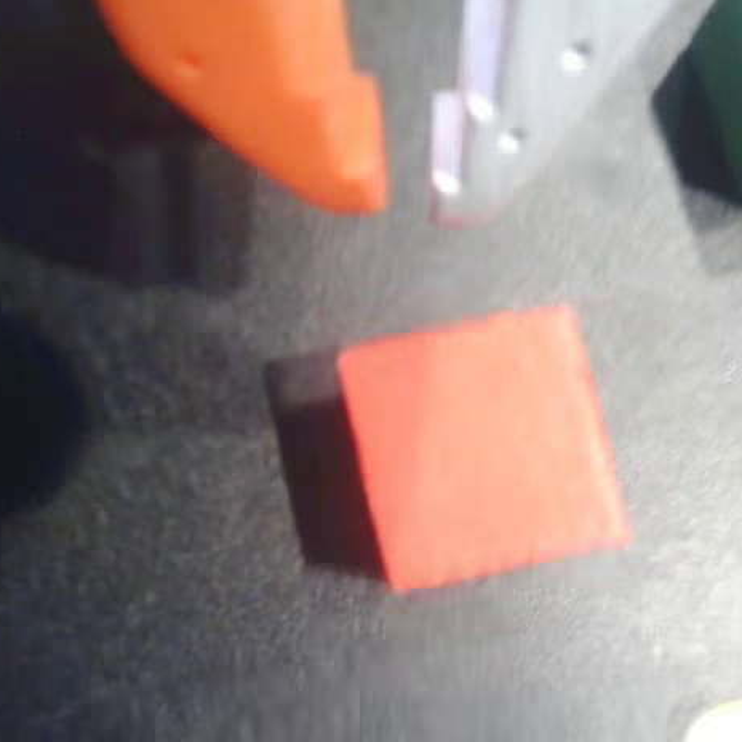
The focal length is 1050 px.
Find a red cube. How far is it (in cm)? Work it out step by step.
Location: (486, 458)
Endpoints: (457, 326), (509, 568)
Size in the image = sqrt((509 - 457)^2 + (568 - 326)^2) = 248 px
Actual size: about 2.8 cm
Distance = focal length * actual size / size in the image = 1050 * 2.8 / 248 = 11.9 cm
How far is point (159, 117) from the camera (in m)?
0.153
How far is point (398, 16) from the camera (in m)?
0.155
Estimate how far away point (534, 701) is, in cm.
14.1
